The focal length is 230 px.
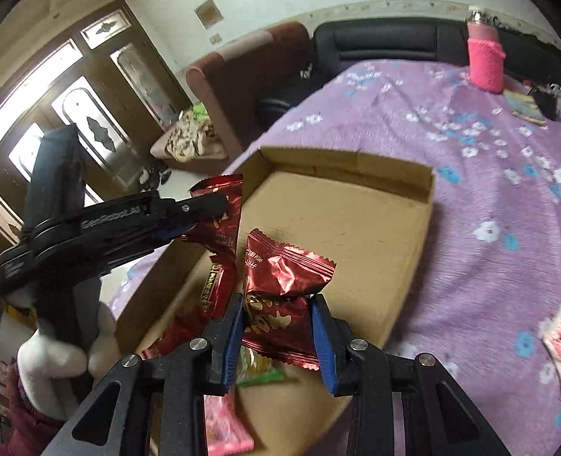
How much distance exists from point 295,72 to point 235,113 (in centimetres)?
54.6

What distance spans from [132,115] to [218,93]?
202.0 centimetres

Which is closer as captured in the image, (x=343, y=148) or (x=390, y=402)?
(x=390, y=402)

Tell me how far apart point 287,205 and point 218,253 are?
9.1 centimetres

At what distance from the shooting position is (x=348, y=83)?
1.315 feet

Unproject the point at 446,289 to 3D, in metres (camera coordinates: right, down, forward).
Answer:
(0.121, 0.043, 0.134)

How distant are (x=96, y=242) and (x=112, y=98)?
3.084 m

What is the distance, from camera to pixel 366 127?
0.279m

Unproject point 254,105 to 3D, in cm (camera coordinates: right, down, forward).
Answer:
(-15.0, -72.9, 123.7)

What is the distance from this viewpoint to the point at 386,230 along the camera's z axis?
0.601 ft

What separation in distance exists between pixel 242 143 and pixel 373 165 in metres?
1.239

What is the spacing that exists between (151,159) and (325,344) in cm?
316.3

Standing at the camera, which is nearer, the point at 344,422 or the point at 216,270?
the point at 344,422

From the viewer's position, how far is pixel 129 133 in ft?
7.444

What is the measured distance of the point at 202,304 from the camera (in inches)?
7.18

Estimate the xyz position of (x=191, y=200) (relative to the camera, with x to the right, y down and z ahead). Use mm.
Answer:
(-63, -20, 155)

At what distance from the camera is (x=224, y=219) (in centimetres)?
18.7

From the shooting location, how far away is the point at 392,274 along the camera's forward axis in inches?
6.25

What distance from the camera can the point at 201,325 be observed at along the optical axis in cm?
17.8

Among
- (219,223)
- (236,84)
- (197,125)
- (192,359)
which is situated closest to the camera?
(192,359)

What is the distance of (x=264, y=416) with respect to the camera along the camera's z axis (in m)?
0.123

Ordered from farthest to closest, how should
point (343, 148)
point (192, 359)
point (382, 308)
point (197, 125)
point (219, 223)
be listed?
point (197, 125) > point (343, 148) > point (219, 223) > point (382, 308) > point (192, 359)
